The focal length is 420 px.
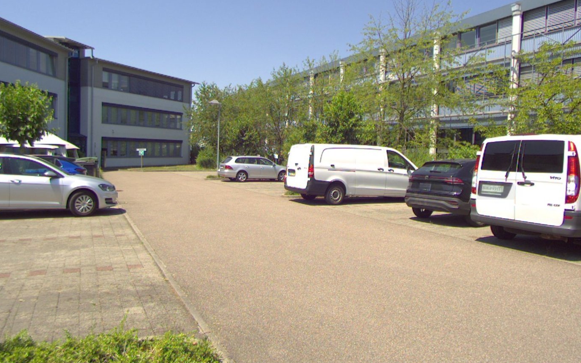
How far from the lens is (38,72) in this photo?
30572 millimetres

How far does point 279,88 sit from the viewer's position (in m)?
38.5

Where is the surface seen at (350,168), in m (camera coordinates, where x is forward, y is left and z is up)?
(13.53, -1.90, 0.42)

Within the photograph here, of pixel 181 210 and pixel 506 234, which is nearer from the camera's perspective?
pixel 506 234

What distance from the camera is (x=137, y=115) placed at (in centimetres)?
4449

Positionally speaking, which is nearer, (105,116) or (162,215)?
(162,215)

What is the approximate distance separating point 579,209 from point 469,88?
23.9 m

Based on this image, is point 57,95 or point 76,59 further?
point 76,59

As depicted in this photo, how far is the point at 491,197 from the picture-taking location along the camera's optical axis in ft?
24.7

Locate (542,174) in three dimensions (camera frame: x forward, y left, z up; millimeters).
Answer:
(6772, -3896, 117)

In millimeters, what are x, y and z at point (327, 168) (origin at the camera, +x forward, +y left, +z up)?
(13184, -1130, 403)

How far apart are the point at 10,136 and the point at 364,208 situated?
10.2 metres

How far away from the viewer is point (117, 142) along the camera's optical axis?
41.1m

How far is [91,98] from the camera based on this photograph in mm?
37714

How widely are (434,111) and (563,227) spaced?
25730 millimetres

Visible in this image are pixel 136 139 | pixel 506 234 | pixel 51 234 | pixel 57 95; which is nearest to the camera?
pixel 51 234

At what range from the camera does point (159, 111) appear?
4650cm

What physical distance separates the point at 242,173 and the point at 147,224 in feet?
49.4

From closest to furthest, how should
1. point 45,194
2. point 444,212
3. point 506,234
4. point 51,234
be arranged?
1. point 51,234
2. point 506,234
3. point 45,194
4. point 444,212

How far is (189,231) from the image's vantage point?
7.98m

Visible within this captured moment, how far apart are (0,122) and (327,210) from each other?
922cm

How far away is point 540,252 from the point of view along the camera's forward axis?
693 centimetres

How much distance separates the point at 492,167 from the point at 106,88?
39.2 m
